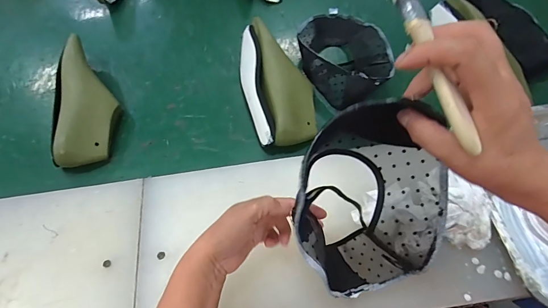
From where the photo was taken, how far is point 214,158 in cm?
58.9

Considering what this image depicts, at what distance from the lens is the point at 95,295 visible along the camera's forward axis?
1.430 feet

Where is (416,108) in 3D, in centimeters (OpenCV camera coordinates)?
(11.4, -3.7, 26.0)

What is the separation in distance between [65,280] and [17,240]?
0.361 feet

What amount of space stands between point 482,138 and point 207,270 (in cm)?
28.2

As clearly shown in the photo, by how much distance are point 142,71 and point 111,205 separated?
32.9 cm

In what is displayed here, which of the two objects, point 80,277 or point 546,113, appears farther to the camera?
point 546,113

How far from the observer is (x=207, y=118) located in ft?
2.102

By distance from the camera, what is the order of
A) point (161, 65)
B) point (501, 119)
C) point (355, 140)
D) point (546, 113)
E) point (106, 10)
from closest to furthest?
point (501, 119) → point (355, 140) → point (546, 113) → point (161, 65) → point (106, 10)

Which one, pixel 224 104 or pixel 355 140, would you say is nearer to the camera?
pixel 355 140

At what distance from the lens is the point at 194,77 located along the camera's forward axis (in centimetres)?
69.9

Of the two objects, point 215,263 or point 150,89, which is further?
point 150,89

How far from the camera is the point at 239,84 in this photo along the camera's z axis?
67.6cm

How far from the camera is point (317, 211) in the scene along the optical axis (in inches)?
15.59

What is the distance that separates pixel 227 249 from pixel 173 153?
0.306m

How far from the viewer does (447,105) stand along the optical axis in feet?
0.730

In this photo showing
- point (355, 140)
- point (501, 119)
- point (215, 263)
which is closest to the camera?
point (501, 119)

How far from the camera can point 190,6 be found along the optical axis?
0.817 meters

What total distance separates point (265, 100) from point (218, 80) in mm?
152

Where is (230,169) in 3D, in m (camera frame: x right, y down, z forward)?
(-0.071, 0.025, 0.530)

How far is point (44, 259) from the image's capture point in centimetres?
46.3

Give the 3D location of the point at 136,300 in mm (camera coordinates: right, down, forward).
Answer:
(-184, 196, 435)

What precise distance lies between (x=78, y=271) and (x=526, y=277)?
0.591 m
